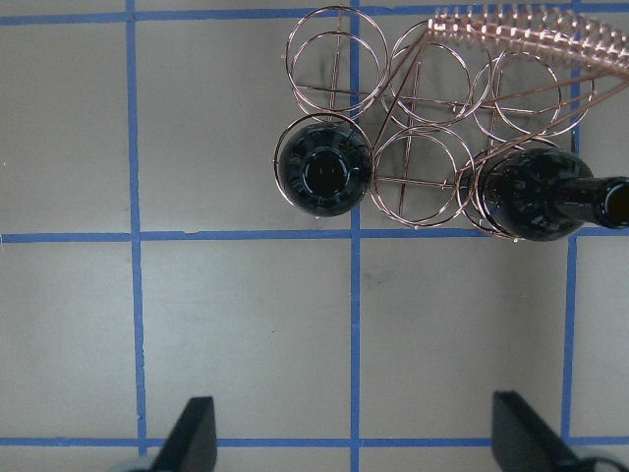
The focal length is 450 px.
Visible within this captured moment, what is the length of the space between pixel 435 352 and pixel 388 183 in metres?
0.196

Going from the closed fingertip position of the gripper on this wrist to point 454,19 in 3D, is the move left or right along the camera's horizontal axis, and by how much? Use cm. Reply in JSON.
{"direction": "right", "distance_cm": 4.2}

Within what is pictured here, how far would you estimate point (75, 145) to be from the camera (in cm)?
50.0

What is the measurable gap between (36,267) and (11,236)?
0.045 metres

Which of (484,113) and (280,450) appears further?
(280,450)

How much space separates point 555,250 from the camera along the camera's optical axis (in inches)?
19.57

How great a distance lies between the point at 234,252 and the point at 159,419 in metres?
0.213

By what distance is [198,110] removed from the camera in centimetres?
49.4

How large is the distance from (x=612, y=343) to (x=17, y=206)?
68.3cm

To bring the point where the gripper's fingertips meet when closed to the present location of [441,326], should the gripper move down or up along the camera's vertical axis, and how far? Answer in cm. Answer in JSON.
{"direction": "down", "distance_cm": 4.4}

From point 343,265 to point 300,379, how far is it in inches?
5.46

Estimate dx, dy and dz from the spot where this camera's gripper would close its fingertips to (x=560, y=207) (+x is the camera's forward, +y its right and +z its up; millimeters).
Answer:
(135, 145, 76)

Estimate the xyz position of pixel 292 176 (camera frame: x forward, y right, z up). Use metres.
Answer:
(0.330, -0.020, 0.041)

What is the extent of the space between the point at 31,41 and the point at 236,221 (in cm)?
29.7

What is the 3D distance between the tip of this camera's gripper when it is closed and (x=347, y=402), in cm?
37.9

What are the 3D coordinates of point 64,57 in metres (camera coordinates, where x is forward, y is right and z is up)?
(0.493, -0.279, 0.191)

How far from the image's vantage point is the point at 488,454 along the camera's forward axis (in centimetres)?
51.5

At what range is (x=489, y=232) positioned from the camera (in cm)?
45.1

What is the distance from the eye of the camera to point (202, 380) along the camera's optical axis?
51.6 centimetres

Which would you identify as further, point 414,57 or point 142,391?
point 142,391

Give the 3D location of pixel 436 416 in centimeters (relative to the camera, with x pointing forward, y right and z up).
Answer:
(51.3, 13.2, -20.7)

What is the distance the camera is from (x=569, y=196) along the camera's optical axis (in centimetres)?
28.3

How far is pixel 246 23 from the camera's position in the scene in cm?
48.6

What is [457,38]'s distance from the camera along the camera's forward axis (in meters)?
0.180
